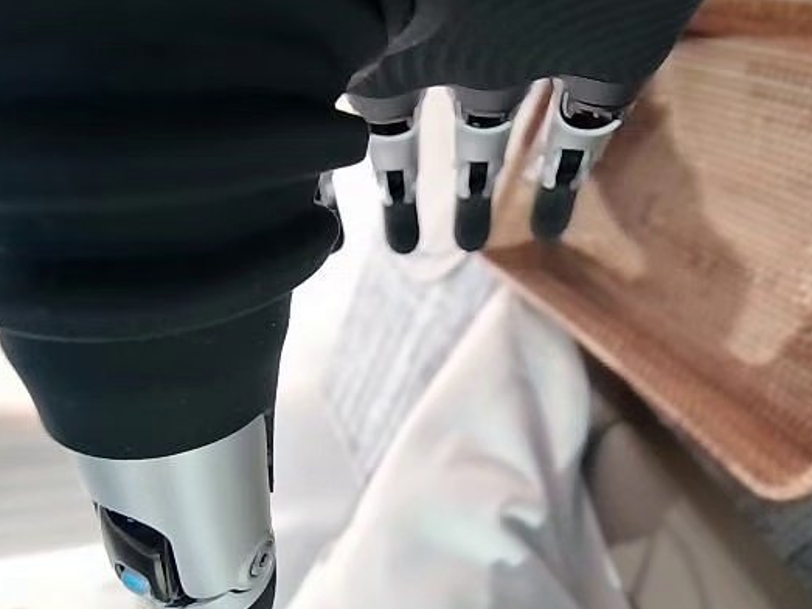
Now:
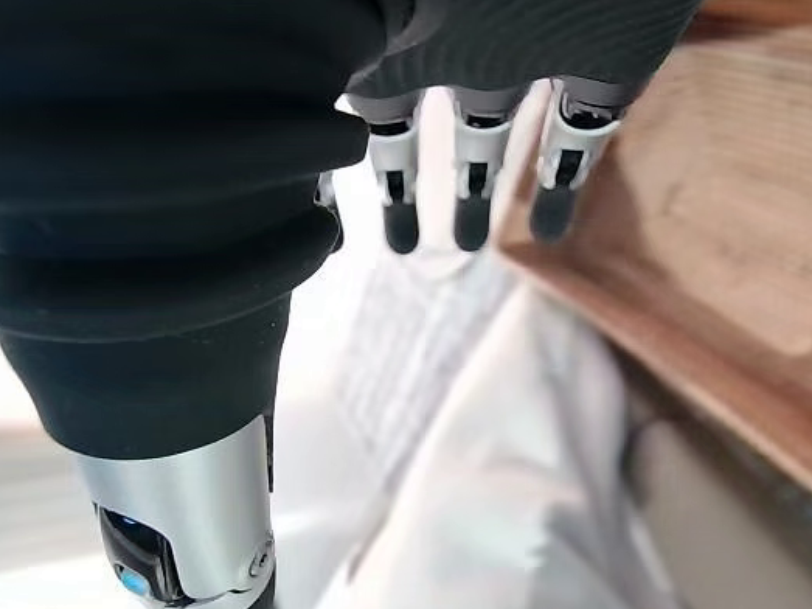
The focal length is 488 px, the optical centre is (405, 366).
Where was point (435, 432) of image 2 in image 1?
[406, 428]
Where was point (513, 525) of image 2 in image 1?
[472, 521]
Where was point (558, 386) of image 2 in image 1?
[527, 386]
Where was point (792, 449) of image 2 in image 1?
[744, 456]
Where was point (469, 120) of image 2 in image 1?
on the gripper
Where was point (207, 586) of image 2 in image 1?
on the gripper
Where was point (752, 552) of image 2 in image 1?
[703, 556]
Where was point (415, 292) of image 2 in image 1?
[404, 294]
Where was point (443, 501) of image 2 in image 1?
[407, 494]
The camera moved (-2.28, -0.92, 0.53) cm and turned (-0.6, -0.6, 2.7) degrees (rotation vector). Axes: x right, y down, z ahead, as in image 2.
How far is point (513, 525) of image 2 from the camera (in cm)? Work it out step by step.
Match in image 1: (472, 521)
Lens distortion: small
Without the rotation = (472, 521) rotated by (0.6, 0.6, -2.7) degrees = (484, 512)
Shift in x = 484 − 513 = -29 px
Pixels from centre = 484 − 405 = 79 px
Depth = (focal length × move right − pixels from centre × move ahead) / shift = (488 × (-2.28) − 79 × 0.53) / (-29) = (-1112.64 − 41.87) / (-29) = -1154.51 / (-29) = 39.8 cm
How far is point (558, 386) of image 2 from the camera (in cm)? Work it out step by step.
Match in image 1: (527, 386)
Lens distortion: small
Without the rotation = (527, 386) rotated by (0.6, 0.6, -2.7) degrees = (533, 375)
Shift in x = 533 − 558 = -25 px
Pixels from centre = 533 − 405 = 128 px
Depth = (focal length × move right − pixels from centre × move ahead) / shift = (488 × (-2.28) − 128 × 0.53) / (-25) = (-1112.64 − 67.84) / (-25) = -1180.48 / (-25) = 47.2 cm
